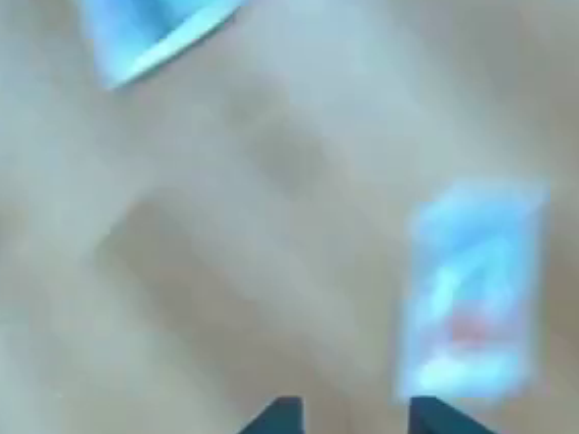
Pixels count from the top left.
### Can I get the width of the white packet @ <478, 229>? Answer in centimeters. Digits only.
4.0

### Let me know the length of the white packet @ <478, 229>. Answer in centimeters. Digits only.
6.8

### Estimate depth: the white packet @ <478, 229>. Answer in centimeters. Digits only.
21.5

